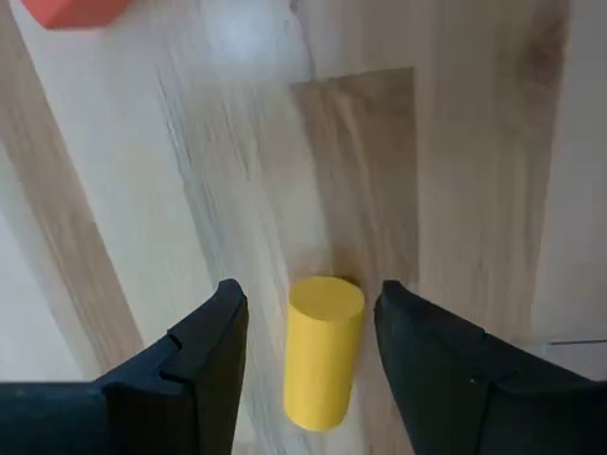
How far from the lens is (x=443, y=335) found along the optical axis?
7.5cm

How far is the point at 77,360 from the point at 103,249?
76mm

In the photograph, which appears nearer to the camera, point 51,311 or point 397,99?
point 397,99

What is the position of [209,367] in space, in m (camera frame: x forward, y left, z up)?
(0.064, 0.015, -0.022)

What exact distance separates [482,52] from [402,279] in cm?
8.6

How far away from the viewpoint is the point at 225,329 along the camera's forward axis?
75 mm

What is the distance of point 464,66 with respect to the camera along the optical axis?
13.0 cm

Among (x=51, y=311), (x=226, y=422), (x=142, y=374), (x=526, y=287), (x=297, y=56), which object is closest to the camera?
(x=142, y=374)

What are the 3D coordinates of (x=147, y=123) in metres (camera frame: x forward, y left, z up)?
(0.144, 0.057, 0.038)

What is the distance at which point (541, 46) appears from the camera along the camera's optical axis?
0.13 metres

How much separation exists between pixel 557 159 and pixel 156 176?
141 mm

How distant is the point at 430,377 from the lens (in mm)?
77

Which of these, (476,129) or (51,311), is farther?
(51,311)

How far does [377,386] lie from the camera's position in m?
0.20

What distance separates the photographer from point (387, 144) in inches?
5.64

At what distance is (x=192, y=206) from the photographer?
0.16 meters

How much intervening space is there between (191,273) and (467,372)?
13.1cm
